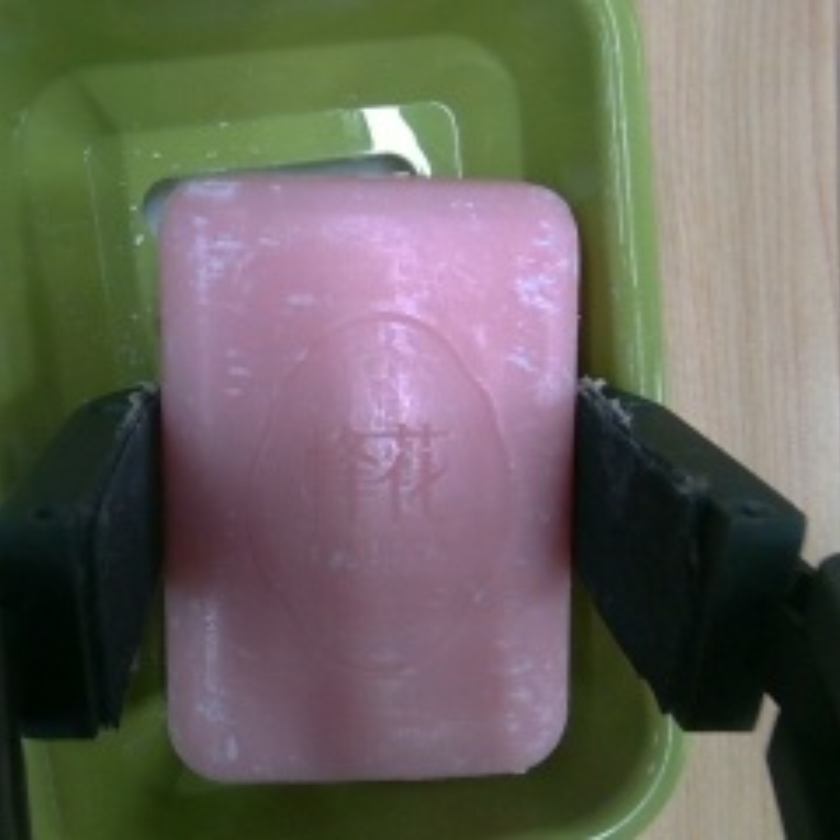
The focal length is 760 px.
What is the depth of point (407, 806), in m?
0.09
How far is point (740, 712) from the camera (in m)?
0.07
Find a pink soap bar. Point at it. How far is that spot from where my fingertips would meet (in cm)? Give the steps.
Where the fingertips would meet: at (380, 463), depth ≈ 11.2 cm
Pink soap bar: at (369, 316), depth ≈ 7.7 cm
Forward = object depth - fingertip depth = 7.7 - 11.2 = -3.5 cm
Right of the fingertips ≈ -0.4 cm
Down from the fingertips ≈ -1.7 cm
Straight-line distance = √(forward² + right² + down²) = √((-3.5)² + (-0.4)² + (-1.7)²) = 3.9 cm
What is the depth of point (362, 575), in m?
0.08
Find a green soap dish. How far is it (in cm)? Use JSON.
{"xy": [71, 99], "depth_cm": 10.9}
